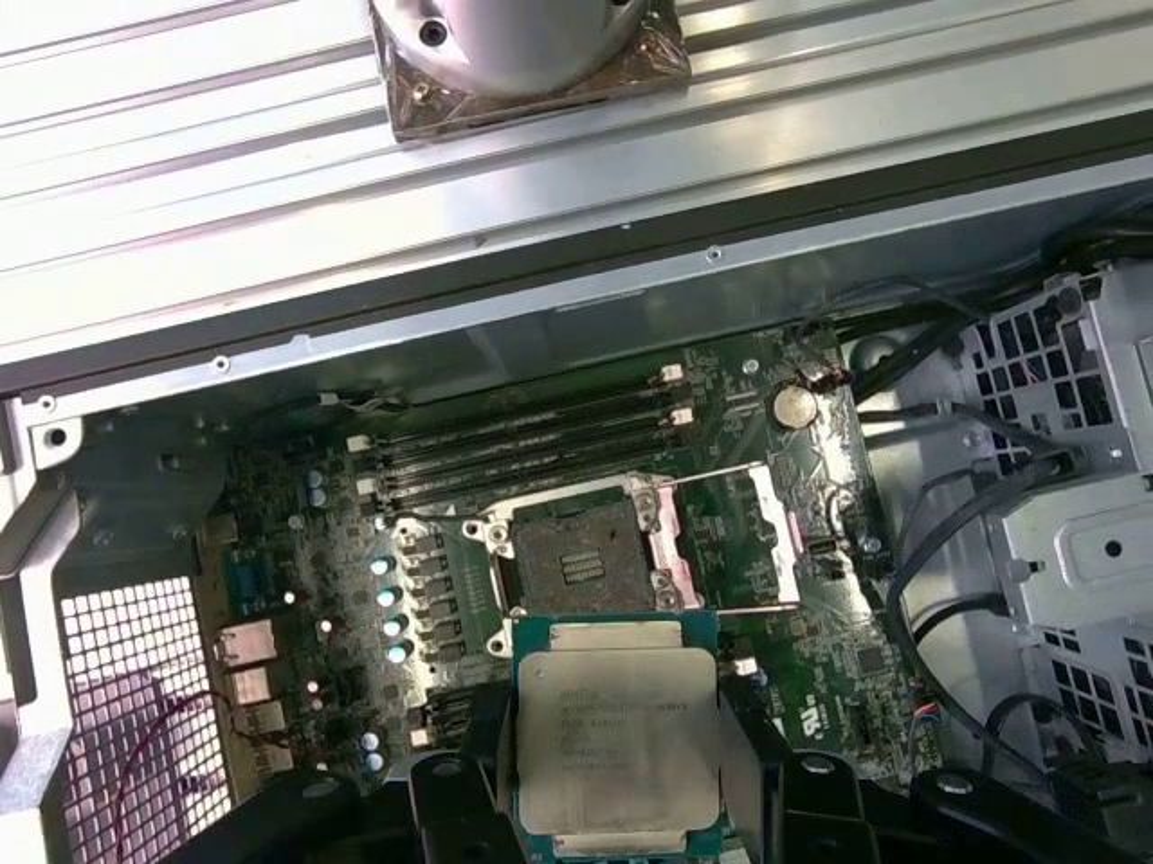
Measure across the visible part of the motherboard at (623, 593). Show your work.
Physical size ≈ 28.2 cm
Endpoints: (276, 653), (887, 548)
Apparent size = √((887 − 276)² + (653 − 548)²) = 620 px
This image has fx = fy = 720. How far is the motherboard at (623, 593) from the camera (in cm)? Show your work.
Distance from the camera = focal length × physical size ÷ apparent size = 720 × 28.2 ÷ 620 = 32.7 cm
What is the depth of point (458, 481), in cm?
33.9
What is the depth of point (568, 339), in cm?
28.3
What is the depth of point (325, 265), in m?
0.370
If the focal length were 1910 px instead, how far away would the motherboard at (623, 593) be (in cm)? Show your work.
Distance from the camera = focal length × physical size ÷ apparent size = 1910 × 28.2 ÷ 620 = 86.9 cm
